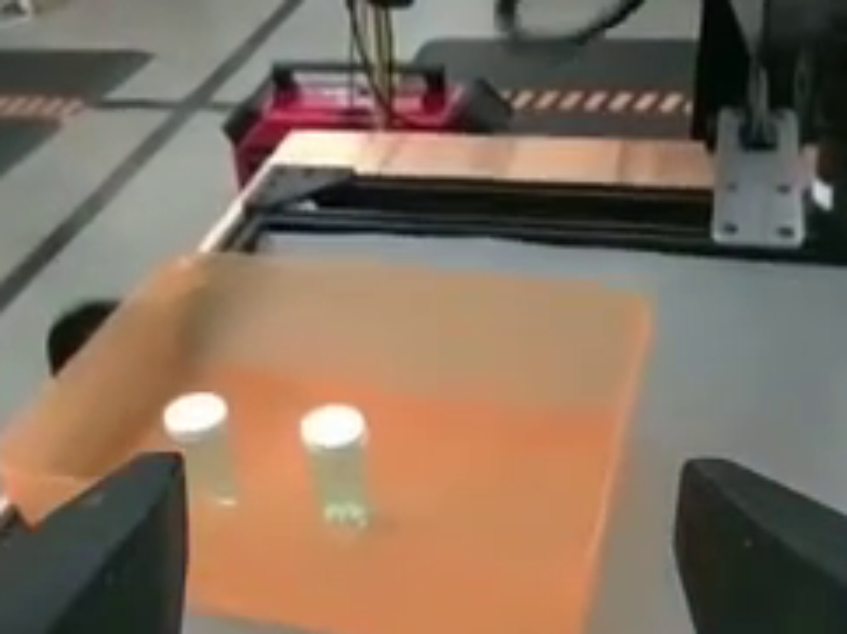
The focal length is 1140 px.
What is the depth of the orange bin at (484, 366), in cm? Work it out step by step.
Actual size ≈ 25.9 cm
Opposite edges: (60, 376), (615, 492)
Apparent size = √((615 − 60)² + (492 − 376)²) = 567 px
Distance from the camera = focal length × actual size ÷ apparent size = 1140 × 25.9 ÷ 567 = 52.1 cm
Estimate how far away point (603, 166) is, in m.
0.76
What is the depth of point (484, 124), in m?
1.96
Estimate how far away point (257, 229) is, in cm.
73.4
